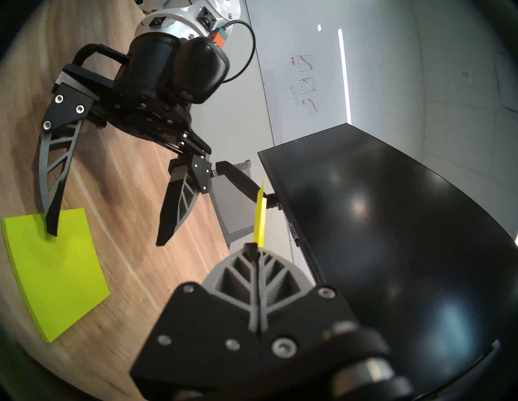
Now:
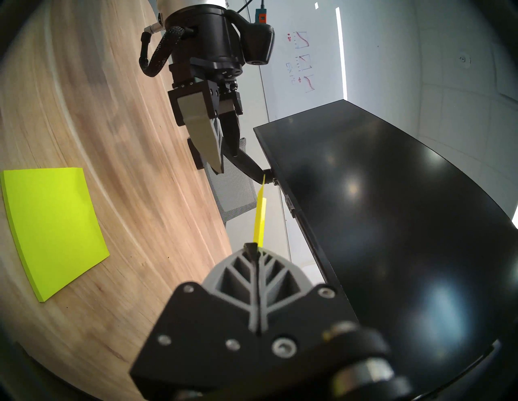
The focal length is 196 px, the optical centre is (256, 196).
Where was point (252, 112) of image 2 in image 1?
[256, 134]
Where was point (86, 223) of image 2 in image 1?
[87, 265]
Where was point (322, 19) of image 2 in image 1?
[325, 41]
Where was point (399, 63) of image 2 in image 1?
[401, 82]
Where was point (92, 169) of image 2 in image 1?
[94, 207]
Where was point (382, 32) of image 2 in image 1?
[384, 52]
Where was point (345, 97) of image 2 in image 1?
[348, 120]
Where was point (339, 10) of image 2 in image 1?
[341, 31]
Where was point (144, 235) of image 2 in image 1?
[145, 269]
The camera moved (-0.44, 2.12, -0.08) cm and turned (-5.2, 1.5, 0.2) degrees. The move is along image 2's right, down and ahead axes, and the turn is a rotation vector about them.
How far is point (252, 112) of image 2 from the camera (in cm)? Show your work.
Same point in image 1: (256, 134)
Lens distortion: small
With the camera's turn undone = (256, 134) rotated by (5.2, -1.5, -0.2) degrees = (251, 114)
Disparity in y = 114 - 112 = 2 px, too small to triangulate
Depth ≈ 186.3 cm
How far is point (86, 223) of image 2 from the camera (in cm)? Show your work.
Same point in image 1: (87, 265)
Lens distortion: too large to triangulate
Depth ≈ 13.5 cm
